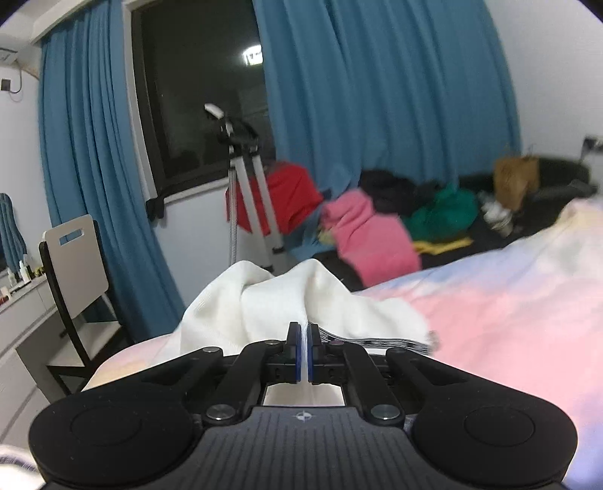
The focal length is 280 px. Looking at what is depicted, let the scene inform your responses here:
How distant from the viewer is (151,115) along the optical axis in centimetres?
147.4

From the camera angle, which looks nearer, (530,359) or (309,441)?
(309,441)

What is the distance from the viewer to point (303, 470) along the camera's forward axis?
44 mm

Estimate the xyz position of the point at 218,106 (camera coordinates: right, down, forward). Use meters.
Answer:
(-0.509, -0.962, 1.488)

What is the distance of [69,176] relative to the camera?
1.372 m

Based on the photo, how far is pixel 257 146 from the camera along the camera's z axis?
1113 millimetres

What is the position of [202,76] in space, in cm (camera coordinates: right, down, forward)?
(-62.6, -117.5, 141.7)

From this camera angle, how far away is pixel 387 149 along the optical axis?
1.448 m

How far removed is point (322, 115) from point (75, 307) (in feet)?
4.962

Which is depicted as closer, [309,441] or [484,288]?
[309,441]

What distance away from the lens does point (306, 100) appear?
4.305ft

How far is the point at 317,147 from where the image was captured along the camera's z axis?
54.97 inches

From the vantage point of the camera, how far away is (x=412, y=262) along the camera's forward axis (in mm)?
967

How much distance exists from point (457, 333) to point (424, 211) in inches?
35.01

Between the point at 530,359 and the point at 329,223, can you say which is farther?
the point at 329,223

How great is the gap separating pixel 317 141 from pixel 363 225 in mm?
543

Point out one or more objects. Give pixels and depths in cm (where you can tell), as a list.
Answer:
- tripod stand (245, 187): 97.1 cm
- chair (75, 271): 91.1 cm
- white garment (286, 302)

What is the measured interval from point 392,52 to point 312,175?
91.0cm
